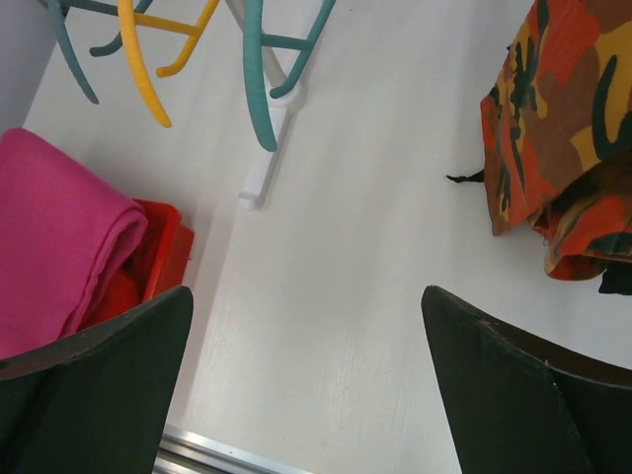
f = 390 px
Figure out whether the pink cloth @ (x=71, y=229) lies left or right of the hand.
Left

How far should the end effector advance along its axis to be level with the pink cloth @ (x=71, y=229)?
9.0 in

